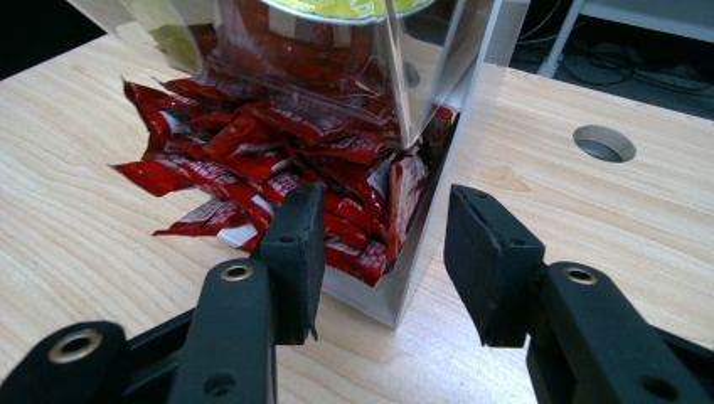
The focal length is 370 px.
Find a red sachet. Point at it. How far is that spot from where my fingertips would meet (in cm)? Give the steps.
Where the fingertips would meet: at (385, 223), depth ≈ 11.2 cm
Red sachet: at (219, 214), depth ≈ 13.8 cm
Ahead = object depth − fingertip depth = 13.8 − 11.2 = 2.6 cm
Right of the fingertips ≈ -6.0 cm
Down from the fingertips ≈ -0.2 cm
Straight-line distance = √(ahead² + right² + down²) = √(2.6² + (-6.0)² + (-0.2)²) = 6.5 cm
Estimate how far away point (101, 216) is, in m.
0.26
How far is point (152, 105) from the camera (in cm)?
15.2
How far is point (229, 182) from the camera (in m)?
0.15
